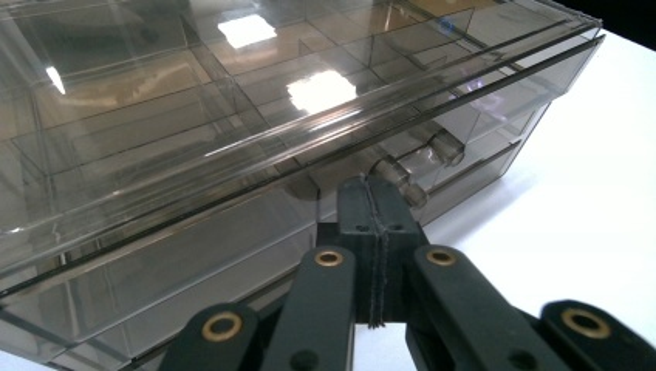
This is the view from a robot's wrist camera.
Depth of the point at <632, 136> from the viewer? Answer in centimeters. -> Approximately 26.6 cm.
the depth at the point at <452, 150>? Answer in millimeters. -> I'd say 151 mm.
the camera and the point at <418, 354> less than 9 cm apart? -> Yes
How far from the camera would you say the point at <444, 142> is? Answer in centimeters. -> 14.3 cm.
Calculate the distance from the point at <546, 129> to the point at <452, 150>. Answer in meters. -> Approximately 0.169 m.
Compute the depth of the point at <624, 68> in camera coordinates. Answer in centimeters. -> It's 33.4 cm away.
